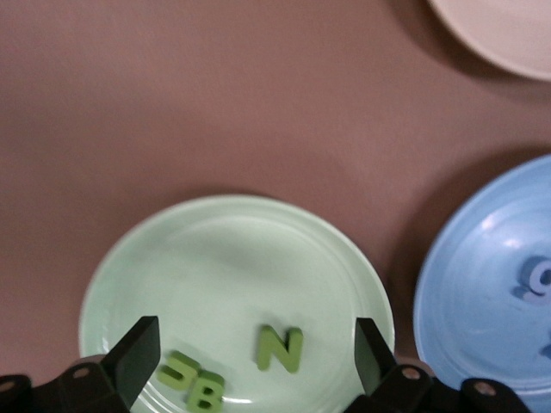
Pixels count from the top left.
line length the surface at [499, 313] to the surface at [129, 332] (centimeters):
24
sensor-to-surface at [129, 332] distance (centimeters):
13
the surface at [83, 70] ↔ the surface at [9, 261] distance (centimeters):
14
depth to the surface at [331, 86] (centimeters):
21
